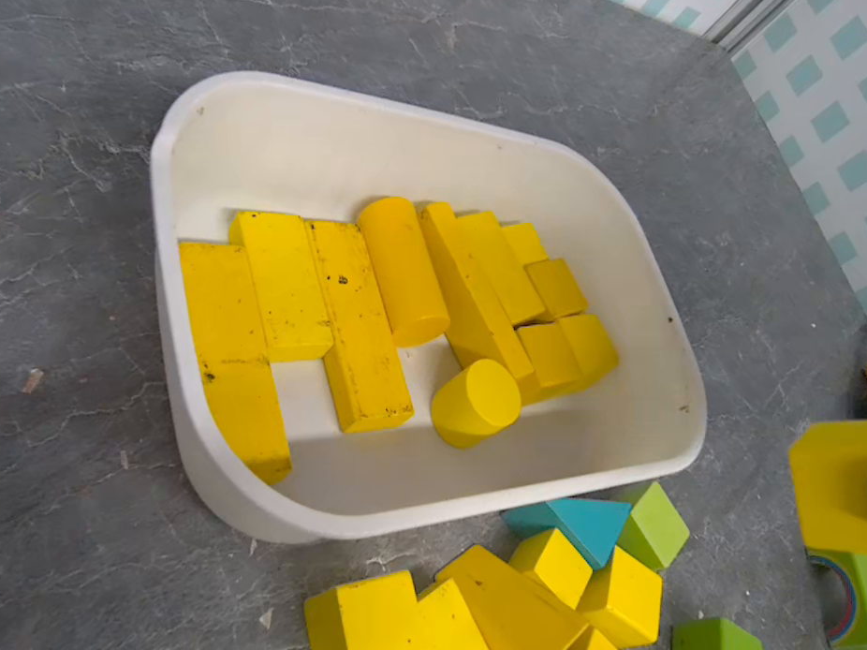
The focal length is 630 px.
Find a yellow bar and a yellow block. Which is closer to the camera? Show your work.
Yellow bar: pixel (368, 385), depth ≈ 26.0 cm
Yellow block: pixel (843, 451), depth ≈ 17.6 cm
Comparison: 17.6 < 26.0
Closer: yellow block
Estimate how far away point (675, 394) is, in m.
0.301
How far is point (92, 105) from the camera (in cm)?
26.7
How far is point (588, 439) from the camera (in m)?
0.324
